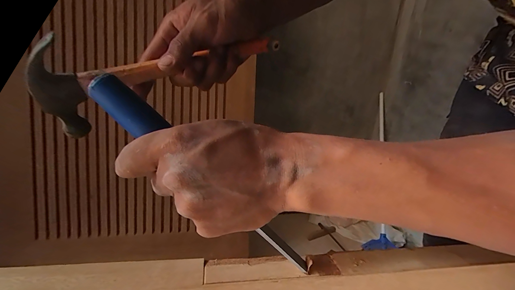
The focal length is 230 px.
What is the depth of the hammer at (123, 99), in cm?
25.5
